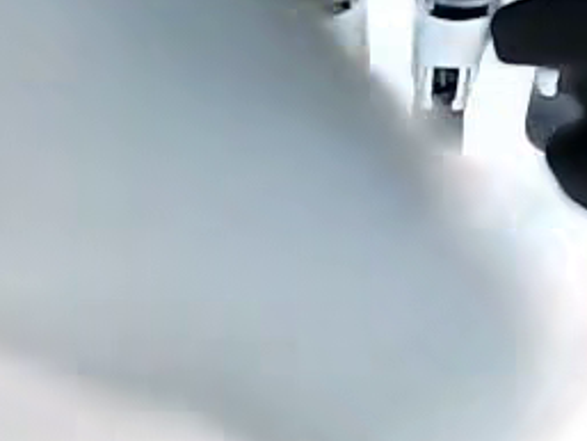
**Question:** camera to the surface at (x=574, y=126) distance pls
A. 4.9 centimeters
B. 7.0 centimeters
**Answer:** B. 7.0 centimeters

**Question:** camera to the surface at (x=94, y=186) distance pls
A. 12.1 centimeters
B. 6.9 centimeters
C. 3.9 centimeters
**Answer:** A. 12.1 centimeters

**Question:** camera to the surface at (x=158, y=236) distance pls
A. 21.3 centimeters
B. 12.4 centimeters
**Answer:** B. 12.4 centimeters

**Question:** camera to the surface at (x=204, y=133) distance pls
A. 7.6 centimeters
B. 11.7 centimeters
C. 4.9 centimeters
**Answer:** B. 11.7 centimeters

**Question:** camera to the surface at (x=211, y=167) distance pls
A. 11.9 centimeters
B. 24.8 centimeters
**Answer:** A. 11.9 centimeters

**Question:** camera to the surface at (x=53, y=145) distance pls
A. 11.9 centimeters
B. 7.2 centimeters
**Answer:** A. 11.9 centimeters

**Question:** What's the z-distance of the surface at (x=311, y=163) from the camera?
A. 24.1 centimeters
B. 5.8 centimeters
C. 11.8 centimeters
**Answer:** C. 11.8 centimeters

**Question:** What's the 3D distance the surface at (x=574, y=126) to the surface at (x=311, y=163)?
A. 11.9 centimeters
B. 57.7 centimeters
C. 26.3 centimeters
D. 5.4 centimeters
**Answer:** D. 5.4 centimeters

